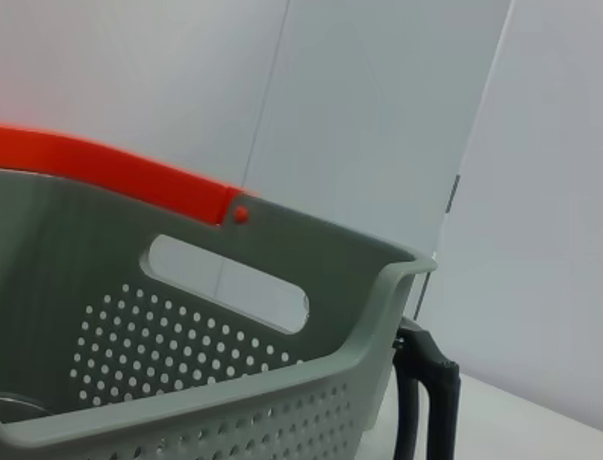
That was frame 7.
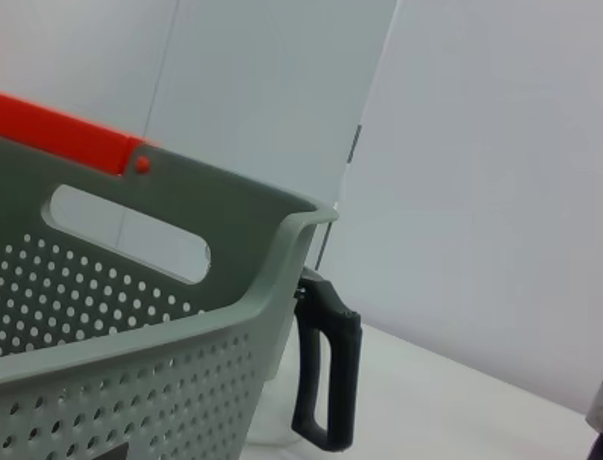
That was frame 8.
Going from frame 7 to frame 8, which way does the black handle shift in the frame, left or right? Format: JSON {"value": "left"}
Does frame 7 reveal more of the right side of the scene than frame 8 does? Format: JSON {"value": "no"}
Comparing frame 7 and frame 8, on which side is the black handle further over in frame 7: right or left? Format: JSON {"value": "right"}
